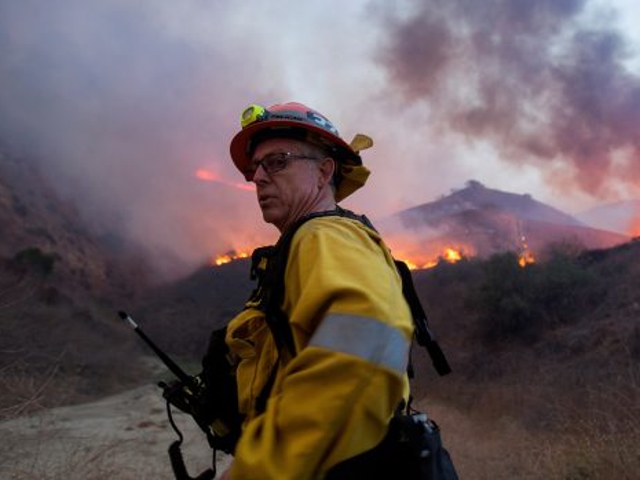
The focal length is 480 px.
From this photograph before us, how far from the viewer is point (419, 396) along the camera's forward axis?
40.7 feet

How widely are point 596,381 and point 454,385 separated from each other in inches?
160

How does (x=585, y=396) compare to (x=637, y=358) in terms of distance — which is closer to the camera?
(x=585, y=396)

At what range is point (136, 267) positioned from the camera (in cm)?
3924

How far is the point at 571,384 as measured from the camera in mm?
9749

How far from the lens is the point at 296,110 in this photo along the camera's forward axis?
6.58 feet

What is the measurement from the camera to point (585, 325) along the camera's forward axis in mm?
13891

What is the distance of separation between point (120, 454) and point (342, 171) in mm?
8322

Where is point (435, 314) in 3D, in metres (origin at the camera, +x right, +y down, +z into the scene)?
(5.07, 3.24, 20.55)

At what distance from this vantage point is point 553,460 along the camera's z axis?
5.62 metres

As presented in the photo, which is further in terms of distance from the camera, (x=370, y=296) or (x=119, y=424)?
(x=119, y=424)

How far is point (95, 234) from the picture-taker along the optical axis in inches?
1560

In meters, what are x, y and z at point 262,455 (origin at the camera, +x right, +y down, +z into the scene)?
(-0.13, 0.48, 1.09)

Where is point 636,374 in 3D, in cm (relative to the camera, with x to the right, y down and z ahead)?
(635, 271, 910)

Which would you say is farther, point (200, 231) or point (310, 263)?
point (200, 231)

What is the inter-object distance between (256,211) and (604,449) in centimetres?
4717

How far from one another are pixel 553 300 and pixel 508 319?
1842mm

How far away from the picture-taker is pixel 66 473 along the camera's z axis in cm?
401

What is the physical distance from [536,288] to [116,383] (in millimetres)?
14638

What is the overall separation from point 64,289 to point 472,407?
2406 cm

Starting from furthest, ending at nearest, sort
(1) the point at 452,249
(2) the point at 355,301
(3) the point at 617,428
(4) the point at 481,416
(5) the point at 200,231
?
(5) the point at 200,231, (1) the point at 452,249, (4) the point at 481,416, (3) the point at 617,428, (2) the point at 355,301

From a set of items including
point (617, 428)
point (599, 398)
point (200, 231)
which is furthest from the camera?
point (200, 231)

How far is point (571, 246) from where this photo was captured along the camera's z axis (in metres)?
24.5
